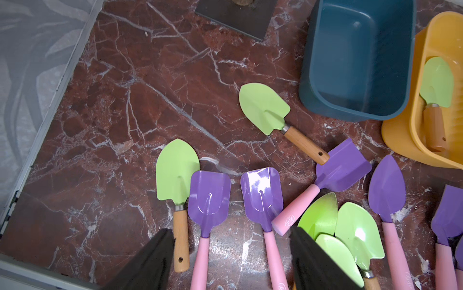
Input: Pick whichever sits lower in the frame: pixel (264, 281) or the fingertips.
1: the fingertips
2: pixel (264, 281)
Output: 2
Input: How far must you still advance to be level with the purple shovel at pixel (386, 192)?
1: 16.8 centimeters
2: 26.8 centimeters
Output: 1
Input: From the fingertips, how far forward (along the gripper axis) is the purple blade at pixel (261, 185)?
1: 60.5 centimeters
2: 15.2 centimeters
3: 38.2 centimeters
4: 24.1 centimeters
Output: 2
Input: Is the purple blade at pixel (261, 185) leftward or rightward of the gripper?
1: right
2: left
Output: 1
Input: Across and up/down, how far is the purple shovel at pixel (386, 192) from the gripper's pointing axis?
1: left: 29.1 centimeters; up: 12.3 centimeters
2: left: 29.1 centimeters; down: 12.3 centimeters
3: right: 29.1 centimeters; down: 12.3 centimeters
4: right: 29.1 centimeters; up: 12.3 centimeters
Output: 3
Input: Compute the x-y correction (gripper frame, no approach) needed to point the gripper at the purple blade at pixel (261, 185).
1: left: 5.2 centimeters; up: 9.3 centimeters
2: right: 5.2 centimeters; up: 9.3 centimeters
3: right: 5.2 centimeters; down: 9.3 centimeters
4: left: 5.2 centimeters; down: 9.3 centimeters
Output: 3
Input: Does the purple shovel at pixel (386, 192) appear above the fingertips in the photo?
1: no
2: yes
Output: 2
